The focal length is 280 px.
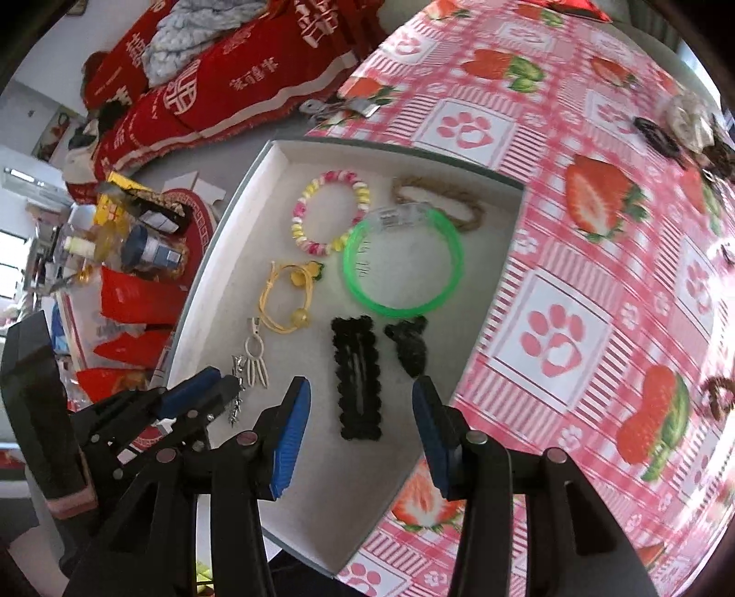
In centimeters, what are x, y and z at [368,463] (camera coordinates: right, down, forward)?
(0.6, 10.1, 17.2)

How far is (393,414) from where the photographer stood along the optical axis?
0.562 feet

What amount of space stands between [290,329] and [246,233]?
10.5 cm

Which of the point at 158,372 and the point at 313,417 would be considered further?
the point at 158,372

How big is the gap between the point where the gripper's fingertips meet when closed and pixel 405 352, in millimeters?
46

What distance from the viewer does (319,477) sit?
7.13 inches

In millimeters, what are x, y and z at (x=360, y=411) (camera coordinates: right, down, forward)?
(1, 63, 174)

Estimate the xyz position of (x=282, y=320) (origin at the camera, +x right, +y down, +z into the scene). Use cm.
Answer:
(-5.8, 0.6, 20.6)

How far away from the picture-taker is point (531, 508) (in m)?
0.06

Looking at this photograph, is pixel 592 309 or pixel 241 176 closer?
pixel 592 309

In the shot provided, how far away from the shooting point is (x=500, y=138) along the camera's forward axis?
176mm

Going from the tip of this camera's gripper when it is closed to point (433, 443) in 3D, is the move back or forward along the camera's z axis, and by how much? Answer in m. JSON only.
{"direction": "back", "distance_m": 0.047}

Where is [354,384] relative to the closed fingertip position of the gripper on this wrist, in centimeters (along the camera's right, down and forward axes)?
(-0.5, 0.9, 4.8)

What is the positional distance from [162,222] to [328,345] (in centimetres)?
59.1

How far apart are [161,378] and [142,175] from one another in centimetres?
209.1

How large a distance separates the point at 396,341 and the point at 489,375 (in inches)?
2.50

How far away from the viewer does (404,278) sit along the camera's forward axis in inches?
7.13

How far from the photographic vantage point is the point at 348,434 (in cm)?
17.3

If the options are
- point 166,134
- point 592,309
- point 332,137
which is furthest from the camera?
point 166,134

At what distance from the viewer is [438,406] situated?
9.4 centimetres

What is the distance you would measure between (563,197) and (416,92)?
0.17m

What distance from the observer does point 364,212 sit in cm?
19.6

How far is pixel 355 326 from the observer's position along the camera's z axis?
17.8 cm

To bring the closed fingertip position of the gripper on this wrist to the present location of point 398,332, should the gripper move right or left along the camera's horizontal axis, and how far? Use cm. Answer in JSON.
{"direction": "right", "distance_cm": 2.2}

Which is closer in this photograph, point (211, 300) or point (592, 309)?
point (592, 309)

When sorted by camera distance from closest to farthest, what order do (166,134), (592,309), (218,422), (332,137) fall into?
(592,309), (332,137), (218,422), (166,134)

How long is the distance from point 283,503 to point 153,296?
17.94 inches
